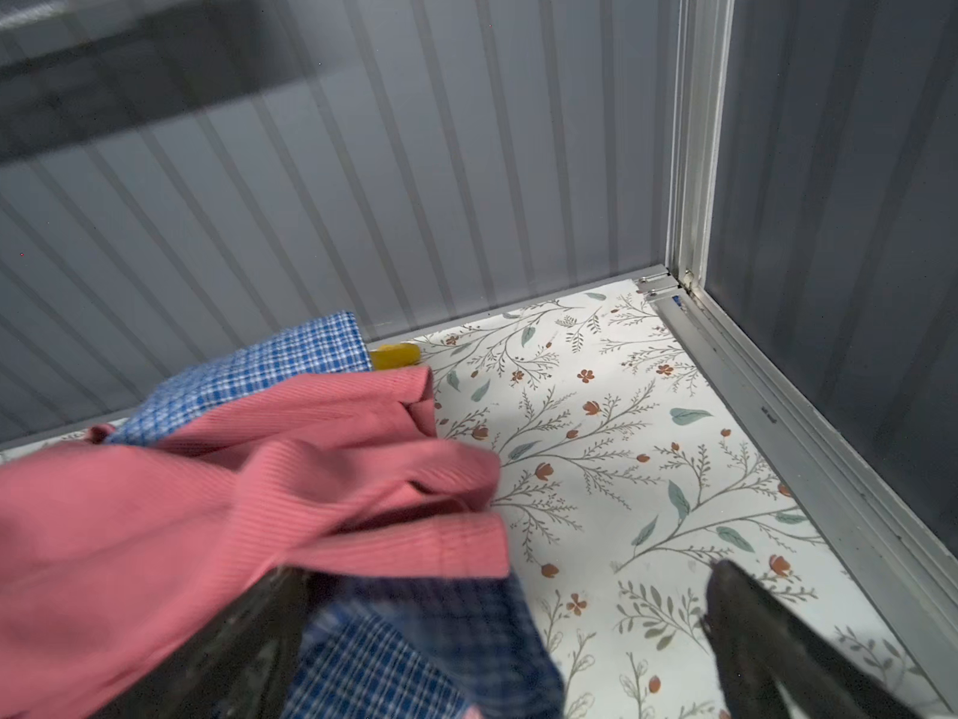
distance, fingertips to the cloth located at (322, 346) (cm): 18.3
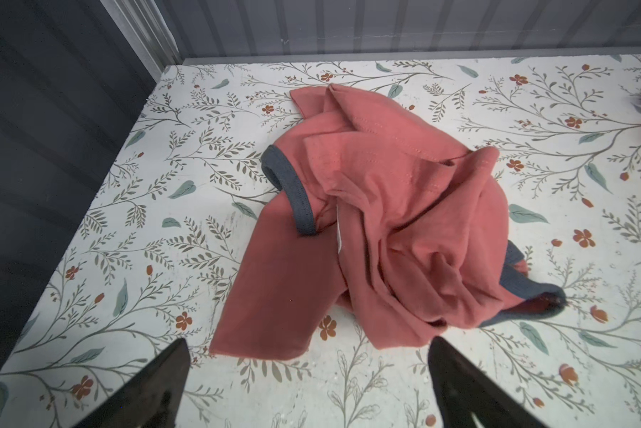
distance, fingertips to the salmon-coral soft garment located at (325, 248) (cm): 9.6
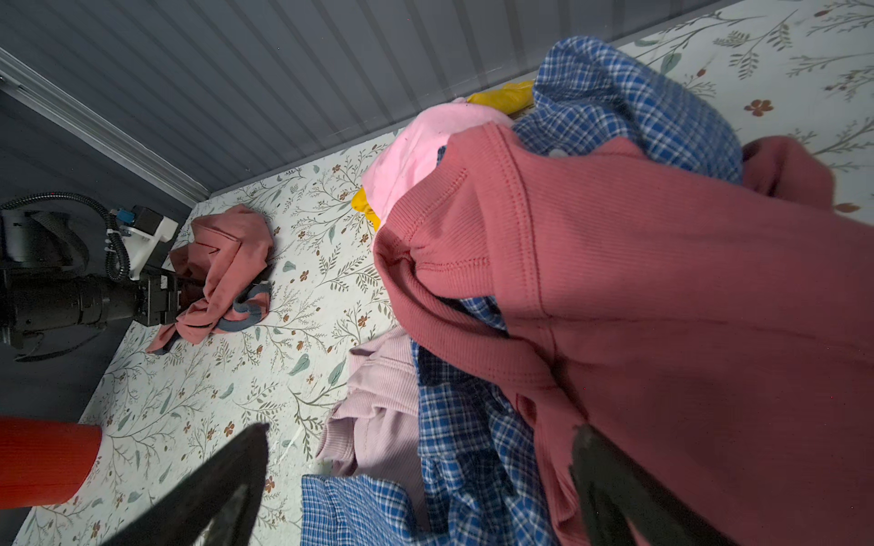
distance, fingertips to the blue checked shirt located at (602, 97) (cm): 18.4
